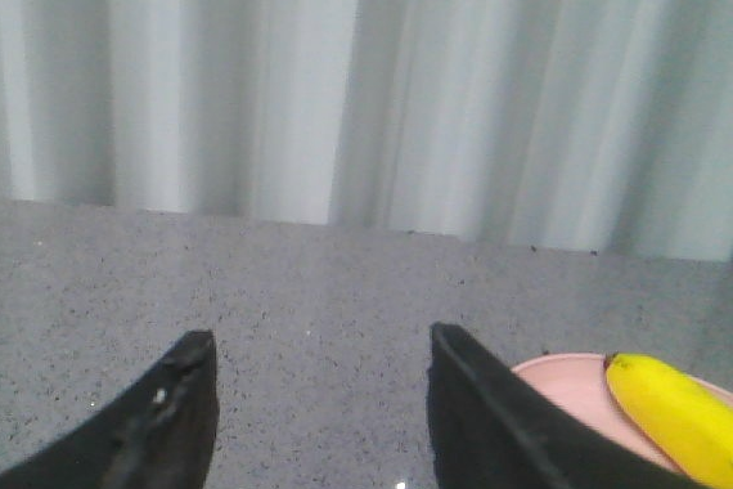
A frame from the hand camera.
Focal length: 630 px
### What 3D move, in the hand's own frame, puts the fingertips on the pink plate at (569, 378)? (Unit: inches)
Right 6.6in, then down 6.9in, then forward 10.2in

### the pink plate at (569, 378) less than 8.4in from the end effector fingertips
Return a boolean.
False

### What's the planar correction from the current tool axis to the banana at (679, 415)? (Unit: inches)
Right 8.1in, then down 6.3in

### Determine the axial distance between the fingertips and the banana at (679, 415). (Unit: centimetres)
20.3cm

